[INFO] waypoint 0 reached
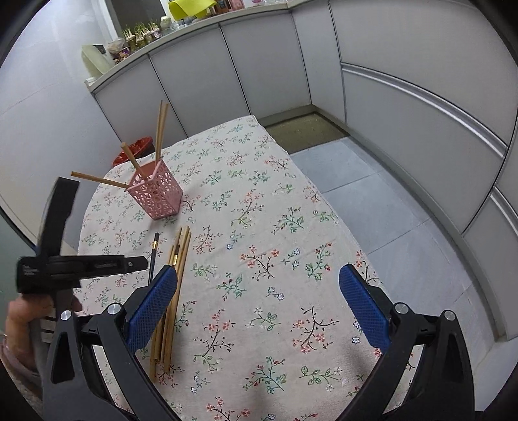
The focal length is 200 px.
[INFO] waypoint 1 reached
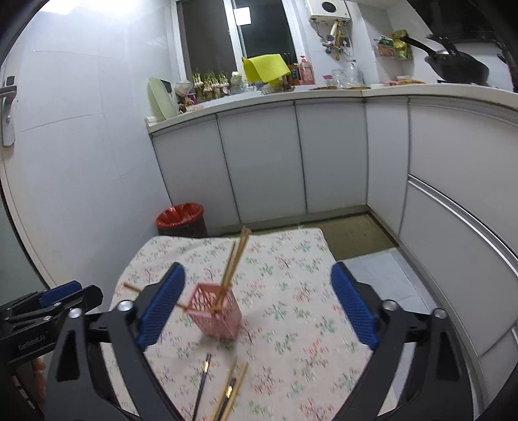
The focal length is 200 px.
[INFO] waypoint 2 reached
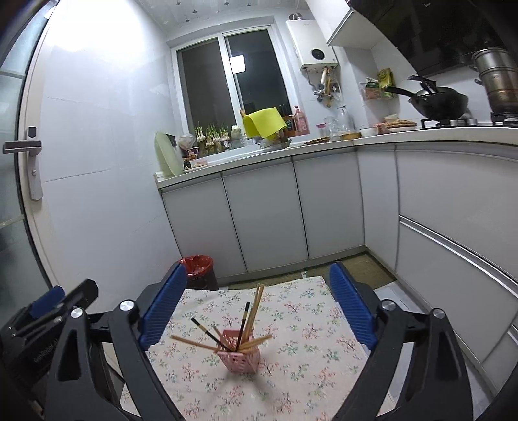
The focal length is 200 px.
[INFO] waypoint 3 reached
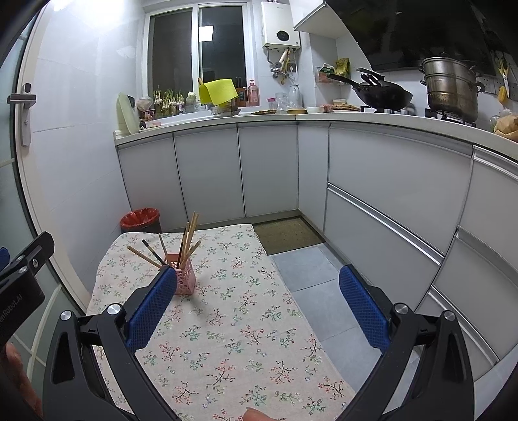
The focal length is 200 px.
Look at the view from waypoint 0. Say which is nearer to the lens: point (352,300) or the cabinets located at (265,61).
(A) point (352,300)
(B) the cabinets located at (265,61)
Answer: A
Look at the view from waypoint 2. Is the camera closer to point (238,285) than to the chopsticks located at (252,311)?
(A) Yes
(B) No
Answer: B
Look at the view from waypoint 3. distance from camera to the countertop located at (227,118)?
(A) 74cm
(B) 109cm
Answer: B
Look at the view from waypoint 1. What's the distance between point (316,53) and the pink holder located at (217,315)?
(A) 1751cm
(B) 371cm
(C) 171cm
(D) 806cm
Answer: C
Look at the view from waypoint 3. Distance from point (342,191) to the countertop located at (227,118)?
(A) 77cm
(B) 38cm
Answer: A
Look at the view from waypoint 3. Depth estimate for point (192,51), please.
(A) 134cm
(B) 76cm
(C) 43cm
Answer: A
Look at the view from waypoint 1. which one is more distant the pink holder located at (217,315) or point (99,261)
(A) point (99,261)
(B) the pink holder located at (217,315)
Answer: A
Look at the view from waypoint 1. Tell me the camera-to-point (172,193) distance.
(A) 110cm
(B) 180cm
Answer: A
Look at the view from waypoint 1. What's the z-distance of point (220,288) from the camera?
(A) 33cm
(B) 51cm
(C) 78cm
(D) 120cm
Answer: A
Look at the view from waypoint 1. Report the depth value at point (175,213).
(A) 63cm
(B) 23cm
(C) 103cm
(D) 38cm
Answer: C
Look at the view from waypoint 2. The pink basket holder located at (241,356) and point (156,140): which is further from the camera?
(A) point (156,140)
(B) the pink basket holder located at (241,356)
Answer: A
